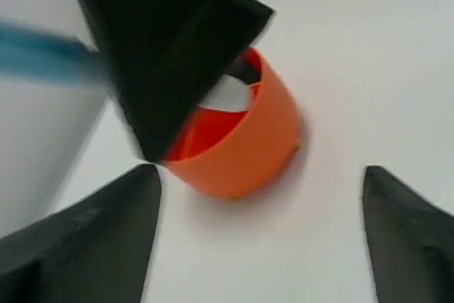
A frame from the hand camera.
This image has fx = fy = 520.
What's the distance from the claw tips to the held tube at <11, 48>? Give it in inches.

That's about 3.8 inches.

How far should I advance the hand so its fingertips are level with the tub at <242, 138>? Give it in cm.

19.8 centimetres ahead.

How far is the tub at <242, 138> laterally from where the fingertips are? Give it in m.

0.026 metres to the left, approximately.

